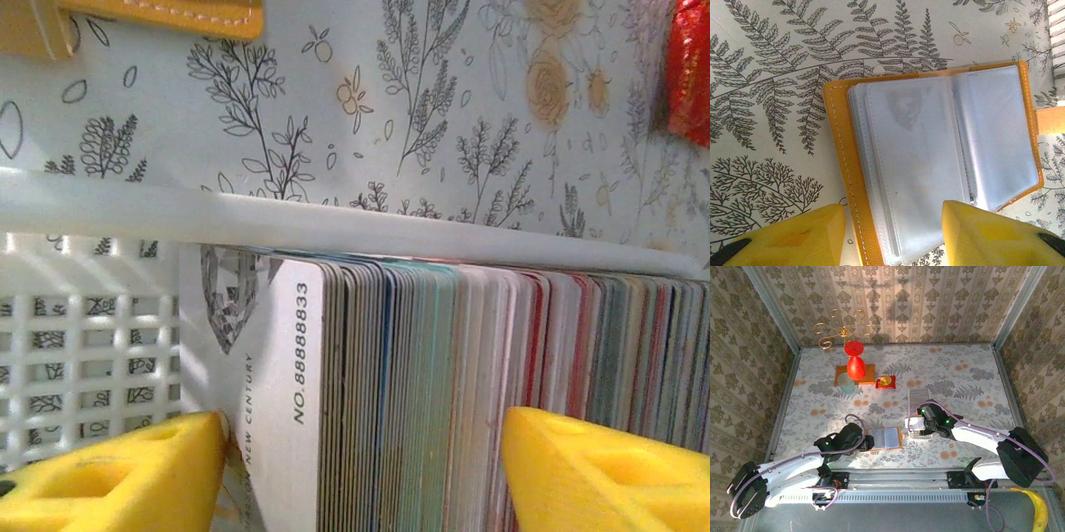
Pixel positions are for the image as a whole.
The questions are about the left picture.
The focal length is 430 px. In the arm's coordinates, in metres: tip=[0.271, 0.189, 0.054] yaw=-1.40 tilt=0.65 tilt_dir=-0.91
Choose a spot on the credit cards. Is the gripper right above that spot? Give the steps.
Credit cards: pixel (466, 388)
Where the gripper would land: (363, 430)
Offset right in the picture: about 0.015 m
Offset up in the picture: about 0.011 m
Picture right, in the arm's axes = (cos(yaw), sin(yaw)) = (cos(-1.40), sin(-1.40)) = (0.170, -0.985)
Picture up, in the arm's axes = (-sin(yaw), cos(yaw)) = (0.985, 0.170)
Move = offset right * picture right + offset up * picture up = 0.015 * (0.170, -0.985) + 0.011 * (0.985, 0.170) = (0.013, -0.013) m
Goal = tip + move = (0.271, 0.189) + (0.013, -0.013) = (0.284, 0.176) m
Distance to move = sqrt(0.013^2 + (-0.013)^2) = 0.018 m
Lined up (within 0.02 m)? 0.018 < 0.02, so yes
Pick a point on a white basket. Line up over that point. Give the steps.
White basket: pixel (87, 334)
Where the gripper would land: (363, 430)
Offset right in the picture: about -0.047 m
Offset up in the picture: about 0.020 m
Picture right, in the arm's axes = (cos(yaw), sin(yaw)) = (cos(-1.40), sin(-1.40)) = (0.170, -0.985)
Picture up, in the arm's axes = (-sin(yaw), cos(yaw)) = (0.985, 0.170)
Move = offset right * picture right + offset up * picture up = -0.047 * (0.170, -0.985) + 0.020 * (0.985, 0.170) = (0.012, 0.050) m
Goal = tip + move = (0.271, 0.189) + (0.012, 0.050) = (0.283, 0.239) m
Distance to move = sqrt(0.012^2 + 0.050^2) = 0.051 m
Lined up before moving (within 0.02 m)? 0.051 >= 0.02, so no
